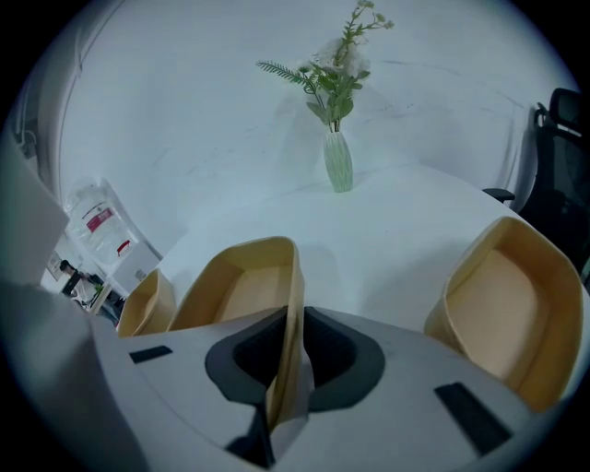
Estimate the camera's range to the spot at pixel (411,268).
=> 12.1 centimetres
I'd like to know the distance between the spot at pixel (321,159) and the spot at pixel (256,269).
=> 34.4 centimetres
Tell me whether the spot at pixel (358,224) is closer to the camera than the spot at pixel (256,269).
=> No
